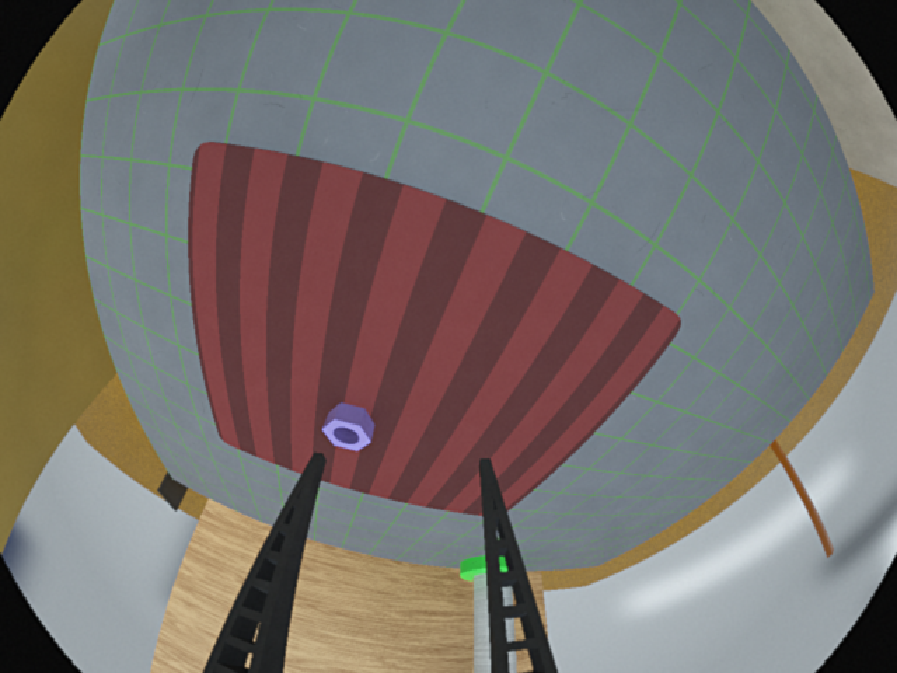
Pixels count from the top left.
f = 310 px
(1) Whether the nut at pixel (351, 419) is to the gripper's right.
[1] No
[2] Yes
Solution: [1] No
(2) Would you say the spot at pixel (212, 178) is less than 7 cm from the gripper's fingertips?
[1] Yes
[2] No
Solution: [2] No
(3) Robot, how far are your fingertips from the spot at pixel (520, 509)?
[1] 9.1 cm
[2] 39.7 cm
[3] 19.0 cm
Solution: [3] 19.0 cm
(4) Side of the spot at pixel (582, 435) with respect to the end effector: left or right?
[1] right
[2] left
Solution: [1] right
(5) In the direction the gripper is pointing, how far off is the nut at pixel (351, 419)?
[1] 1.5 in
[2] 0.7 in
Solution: [1] 1.5 in
